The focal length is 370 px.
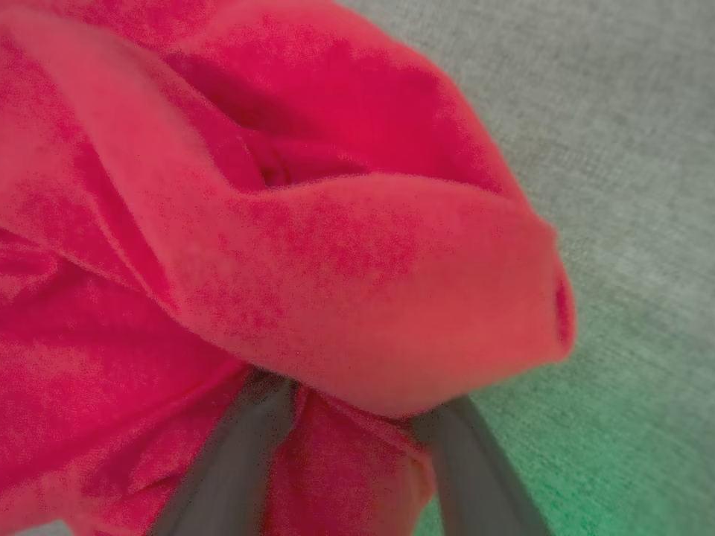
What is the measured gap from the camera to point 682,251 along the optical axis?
2.97 inches

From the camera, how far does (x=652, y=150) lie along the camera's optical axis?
0.078 metres

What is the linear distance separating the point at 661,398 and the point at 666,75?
0.225 ft

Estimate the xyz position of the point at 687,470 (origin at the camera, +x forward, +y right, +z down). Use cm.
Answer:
(7.4, 6.7, 4.1)

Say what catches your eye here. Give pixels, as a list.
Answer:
- garment [244, 222]

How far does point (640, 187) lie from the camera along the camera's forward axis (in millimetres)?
79

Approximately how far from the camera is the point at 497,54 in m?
0.088

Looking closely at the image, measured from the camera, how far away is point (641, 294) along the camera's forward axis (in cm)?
7.8

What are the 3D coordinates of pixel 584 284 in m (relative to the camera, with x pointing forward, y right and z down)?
(0.081, 0.049, 0.004)

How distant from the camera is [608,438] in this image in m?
0.078

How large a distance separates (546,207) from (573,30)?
0.041 metres

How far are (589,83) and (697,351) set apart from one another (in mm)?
61

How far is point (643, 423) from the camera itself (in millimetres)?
76

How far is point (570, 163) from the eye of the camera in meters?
0.083

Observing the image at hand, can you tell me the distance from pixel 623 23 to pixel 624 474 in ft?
0.321
